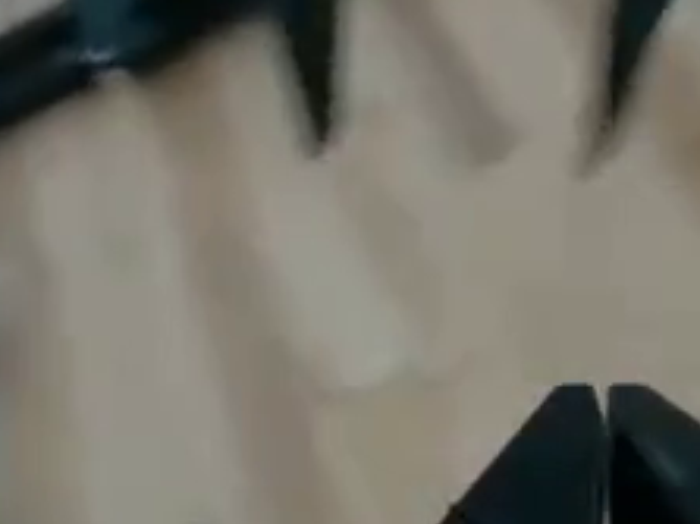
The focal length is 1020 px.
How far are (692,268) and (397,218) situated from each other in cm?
14.1

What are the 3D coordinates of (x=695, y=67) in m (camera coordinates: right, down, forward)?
(0.156, -0.088, 0.442)

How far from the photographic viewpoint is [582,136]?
447mm

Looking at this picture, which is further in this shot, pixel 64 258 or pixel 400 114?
pixel 64 258

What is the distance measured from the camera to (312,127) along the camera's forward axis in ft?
0.92

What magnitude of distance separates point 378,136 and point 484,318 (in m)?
0.13

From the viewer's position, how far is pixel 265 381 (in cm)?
44.8

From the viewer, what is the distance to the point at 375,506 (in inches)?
15.30

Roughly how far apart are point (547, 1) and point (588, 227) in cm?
14.8

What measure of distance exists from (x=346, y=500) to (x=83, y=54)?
1.144 feet

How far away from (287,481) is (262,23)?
0.967 ft

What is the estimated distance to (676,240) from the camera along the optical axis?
0.40 m

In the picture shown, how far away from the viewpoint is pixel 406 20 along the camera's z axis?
54.7cm

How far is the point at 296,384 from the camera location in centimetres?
43.9

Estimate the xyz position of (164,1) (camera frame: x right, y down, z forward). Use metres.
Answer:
(-0.105, -0.152, 0.618)

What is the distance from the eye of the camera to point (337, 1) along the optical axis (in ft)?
0.94

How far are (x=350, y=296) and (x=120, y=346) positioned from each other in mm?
117

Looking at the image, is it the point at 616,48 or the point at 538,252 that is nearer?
the point at 616,48

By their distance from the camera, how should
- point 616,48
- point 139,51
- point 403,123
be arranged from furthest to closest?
1. point 139,51
2. point 403,123
3. point 616,48

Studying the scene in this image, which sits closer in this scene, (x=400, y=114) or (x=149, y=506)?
(x=149, y=506)

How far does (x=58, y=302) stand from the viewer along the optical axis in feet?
1.76

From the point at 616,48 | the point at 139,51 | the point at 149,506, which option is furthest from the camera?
the point at 139,51

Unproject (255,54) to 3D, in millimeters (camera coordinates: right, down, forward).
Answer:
(-50, -116, 586)
